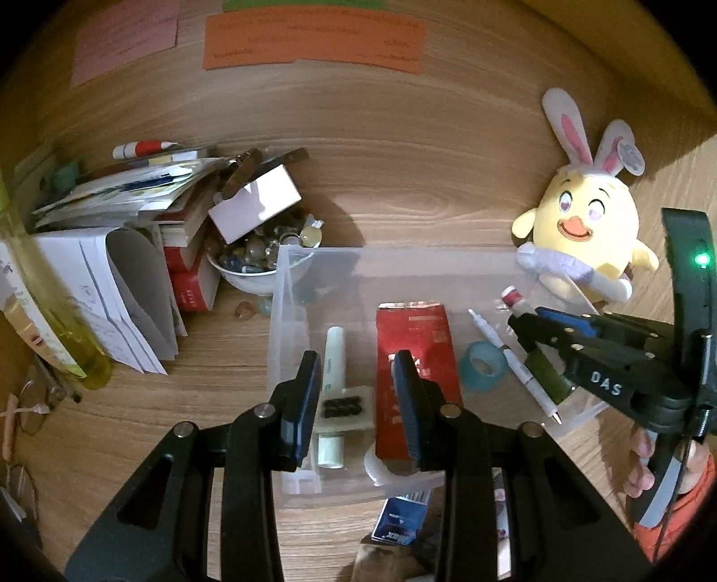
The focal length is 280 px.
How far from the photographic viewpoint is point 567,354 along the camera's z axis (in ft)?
0.387

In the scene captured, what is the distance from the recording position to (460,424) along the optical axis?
69mm

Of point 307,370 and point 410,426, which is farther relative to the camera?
point 307,370

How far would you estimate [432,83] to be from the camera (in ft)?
0.701

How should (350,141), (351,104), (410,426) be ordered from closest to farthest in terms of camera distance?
(410,426) → (351,104) → (350,141)

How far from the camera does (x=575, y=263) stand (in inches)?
9.03

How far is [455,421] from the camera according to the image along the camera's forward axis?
0.071 m

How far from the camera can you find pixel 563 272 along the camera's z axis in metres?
0.238

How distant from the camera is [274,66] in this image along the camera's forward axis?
179mm

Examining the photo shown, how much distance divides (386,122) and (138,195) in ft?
0.752

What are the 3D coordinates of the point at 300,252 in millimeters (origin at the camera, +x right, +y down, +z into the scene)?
(-41, -26, 189)

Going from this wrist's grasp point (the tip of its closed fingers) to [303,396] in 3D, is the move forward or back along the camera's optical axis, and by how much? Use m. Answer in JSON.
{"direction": "back", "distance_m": 0.045}

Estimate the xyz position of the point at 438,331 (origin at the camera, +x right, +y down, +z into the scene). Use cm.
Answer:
(6.1, 3.2, 20.5)

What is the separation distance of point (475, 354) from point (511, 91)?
294 mm

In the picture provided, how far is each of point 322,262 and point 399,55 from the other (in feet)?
0.701

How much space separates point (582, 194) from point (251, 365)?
0.385 meters

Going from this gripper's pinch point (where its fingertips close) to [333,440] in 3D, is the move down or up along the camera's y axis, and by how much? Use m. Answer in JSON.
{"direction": "down", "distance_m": 0.054}

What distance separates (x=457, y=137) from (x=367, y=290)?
202 millimetres

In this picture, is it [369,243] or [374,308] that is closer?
[374,308]

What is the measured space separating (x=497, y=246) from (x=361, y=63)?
31.0cm

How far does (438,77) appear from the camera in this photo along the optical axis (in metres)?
0.209

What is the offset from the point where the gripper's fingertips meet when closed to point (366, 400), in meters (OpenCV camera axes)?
(0.005, 0.035, 0.032)

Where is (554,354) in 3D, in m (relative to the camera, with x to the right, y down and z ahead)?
(0.155, 0.051, 0.174)

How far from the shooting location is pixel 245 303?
0.245m

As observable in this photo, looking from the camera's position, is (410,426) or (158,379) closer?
(410,426)

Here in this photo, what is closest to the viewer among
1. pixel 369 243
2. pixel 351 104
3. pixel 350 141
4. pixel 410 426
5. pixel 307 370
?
pixel 410 426

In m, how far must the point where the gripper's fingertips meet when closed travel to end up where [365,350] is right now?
0.087
